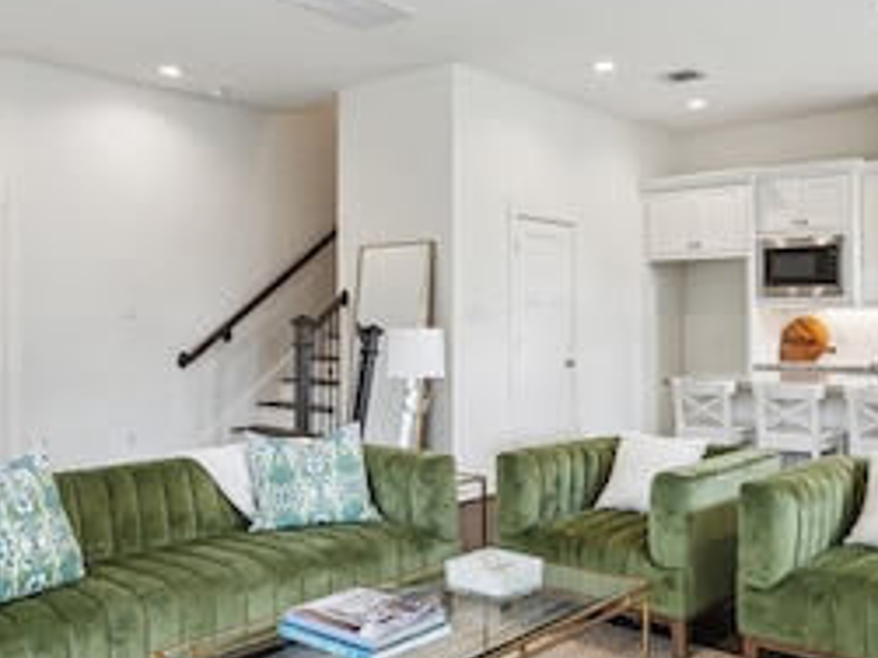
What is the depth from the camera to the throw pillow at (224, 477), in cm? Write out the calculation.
Edge pixels: (194, 449), (254, 519)
Actual size parallel to the image plane ≈ 35.6 cm
Size in the image = sqrt((254 - 194)^2 + (519 - 449)^2) = 92 px
Focal length ≈ 930 px
Depth = focal length * actual size / size in the image = 930 * 35.6 / 92 = 359.9 cm
